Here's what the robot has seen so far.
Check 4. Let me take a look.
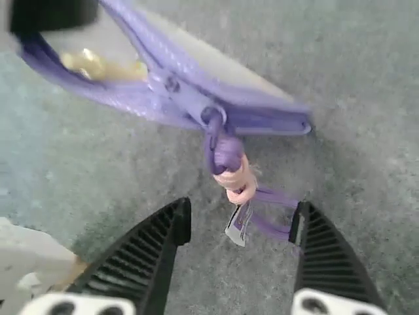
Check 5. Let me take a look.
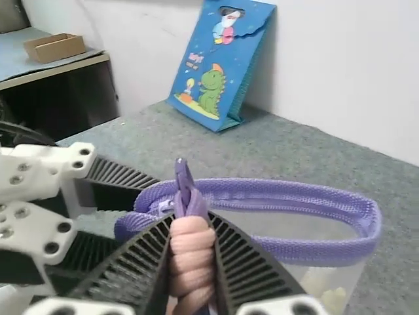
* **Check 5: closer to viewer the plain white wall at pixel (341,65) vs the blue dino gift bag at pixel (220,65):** The plain white wall.
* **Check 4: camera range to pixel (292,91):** 29.3 cm.
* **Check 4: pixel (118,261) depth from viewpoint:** 9.0 cm.
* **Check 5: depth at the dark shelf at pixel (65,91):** 130.4 cm.
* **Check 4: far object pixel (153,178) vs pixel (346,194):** Pixel (153,178).
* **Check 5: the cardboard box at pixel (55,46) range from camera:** 110.1 cm.
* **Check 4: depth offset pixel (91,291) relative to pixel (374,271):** -13.2 cm.
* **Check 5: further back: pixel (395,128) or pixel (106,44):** Pixel (106,44).
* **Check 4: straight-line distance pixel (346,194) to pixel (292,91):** 11.4 cm.
